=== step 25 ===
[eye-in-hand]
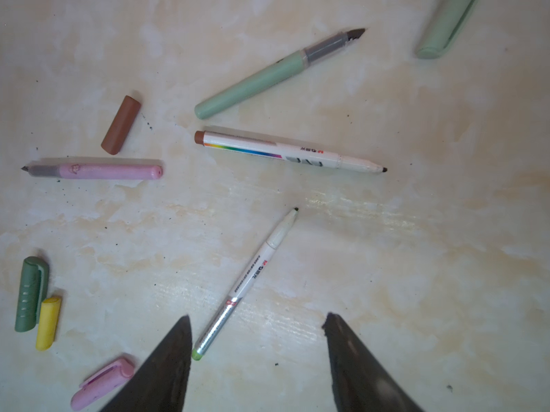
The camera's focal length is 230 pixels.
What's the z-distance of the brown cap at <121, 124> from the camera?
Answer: 161 millimeters
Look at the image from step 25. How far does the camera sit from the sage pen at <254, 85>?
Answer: 153 millimeters
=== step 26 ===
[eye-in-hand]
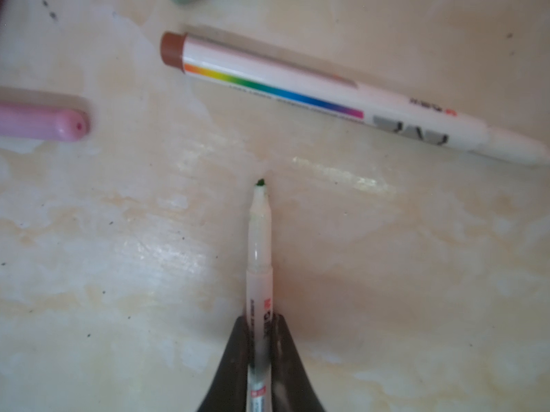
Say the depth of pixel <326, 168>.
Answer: 83 millimeters
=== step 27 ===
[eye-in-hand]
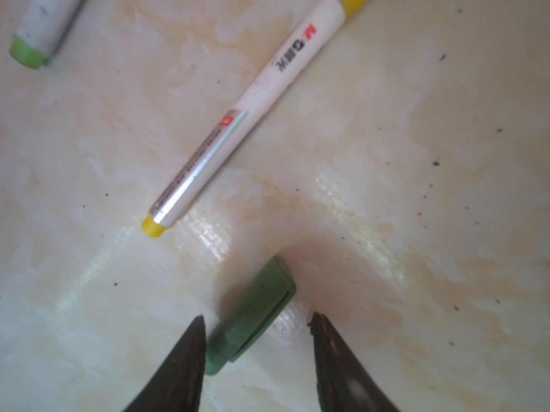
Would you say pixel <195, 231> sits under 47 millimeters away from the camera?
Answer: No
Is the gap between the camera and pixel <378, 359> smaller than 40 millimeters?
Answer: No
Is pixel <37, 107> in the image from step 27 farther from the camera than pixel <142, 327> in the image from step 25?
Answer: No
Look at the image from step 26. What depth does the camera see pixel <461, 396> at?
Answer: 111 millimeters
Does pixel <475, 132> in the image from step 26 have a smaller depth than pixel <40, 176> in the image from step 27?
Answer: Yes
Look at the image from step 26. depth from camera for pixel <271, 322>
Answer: 90 millimeters
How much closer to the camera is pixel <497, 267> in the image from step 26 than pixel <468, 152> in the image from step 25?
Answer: 60 millimeters
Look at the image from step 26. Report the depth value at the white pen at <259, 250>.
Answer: 85 millimeters
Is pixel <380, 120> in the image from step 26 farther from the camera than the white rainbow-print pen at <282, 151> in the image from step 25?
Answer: No
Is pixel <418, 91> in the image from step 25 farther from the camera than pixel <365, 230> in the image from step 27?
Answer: Yes
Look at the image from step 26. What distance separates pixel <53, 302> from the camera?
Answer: 93 millimeters
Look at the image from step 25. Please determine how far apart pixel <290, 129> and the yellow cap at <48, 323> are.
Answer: 244 millimeters
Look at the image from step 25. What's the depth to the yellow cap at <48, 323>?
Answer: 181 millimeters
